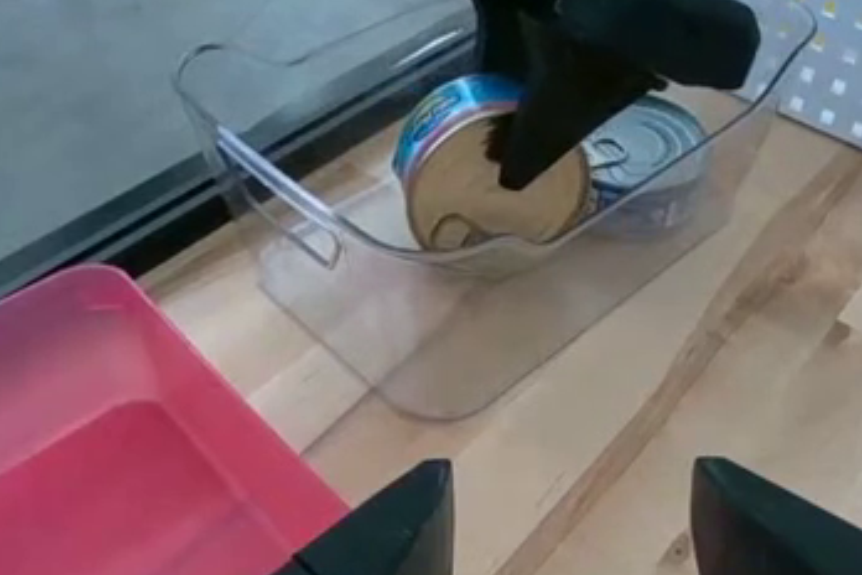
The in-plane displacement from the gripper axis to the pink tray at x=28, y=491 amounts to 7.7 in left and 4.0 in down.
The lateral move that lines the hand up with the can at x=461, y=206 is 1.2 in left.
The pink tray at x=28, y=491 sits 11.0 in from the gripper's fingertips.
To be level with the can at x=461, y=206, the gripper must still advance 9.9 in.
